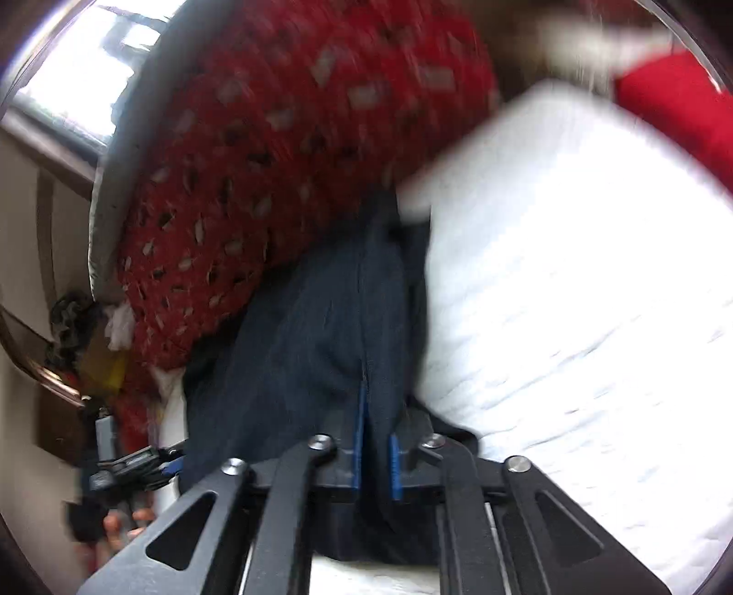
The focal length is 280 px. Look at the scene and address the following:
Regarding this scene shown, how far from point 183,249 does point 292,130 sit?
261 mm

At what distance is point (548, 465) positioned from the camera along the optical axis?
68 mm

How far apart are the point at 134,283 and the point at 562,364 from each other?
645mm

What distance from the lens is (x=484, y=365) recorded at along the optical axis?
0.10 meters

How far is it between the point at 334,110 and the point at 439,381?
0.29 meters

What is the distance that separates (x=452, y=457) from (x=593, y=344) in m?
0.06

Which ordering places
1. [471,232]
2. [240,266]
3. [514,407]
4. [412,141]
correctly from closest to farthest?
[514,407] → [471,232] → [412,141] → [240,266]

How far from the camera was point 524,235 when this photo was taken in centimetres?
11.7

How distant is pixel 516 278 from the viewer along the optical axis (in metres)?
0.11

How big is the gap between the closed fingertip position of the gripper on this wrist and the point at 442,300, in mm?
55

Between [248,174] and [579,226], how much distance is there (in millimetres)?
348

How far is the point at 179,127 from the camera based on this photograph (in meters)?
0.24

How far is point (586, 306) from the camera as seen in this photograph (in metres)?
0.08

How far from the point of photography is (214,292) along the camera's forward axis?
0.44 metres

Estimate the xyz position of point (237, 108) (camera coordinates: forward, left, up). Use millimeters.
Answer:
(235, 156, 238)

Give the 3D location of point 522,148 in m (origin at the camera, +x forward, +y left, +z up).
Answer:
(0.144, -0.100, 0.109)

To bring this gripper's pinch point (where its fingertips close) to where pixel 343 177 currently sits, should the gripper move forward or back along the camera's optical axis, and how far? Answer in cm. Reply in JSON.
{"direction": "forward", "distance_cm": 18.5}

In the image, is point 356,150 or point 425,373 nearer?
point 425,373

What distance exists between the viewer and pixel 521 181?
13.2cm

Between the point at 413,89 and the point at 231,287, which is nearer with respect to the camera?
the point at 413,89

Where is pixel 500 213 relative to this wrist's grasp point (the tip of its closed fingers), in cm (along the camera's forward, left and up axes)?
(0.5, -6.8, 9.1)

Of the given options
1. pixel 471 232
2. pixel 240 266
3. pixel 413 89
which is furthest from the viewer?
pixel 240 266

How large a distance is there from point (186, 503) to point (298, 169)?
34.0 cm

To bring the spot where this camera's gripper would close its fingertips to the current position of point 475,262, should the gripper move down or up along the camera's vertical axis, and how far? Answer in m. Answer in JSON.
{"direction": "up", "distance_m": 0.062}

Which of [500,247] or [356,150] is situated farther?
[356,150]

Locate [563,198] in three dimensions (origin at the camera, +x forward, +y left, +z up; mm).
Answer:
(107, -95, 57)

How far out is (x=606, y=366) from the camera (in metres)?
0.07
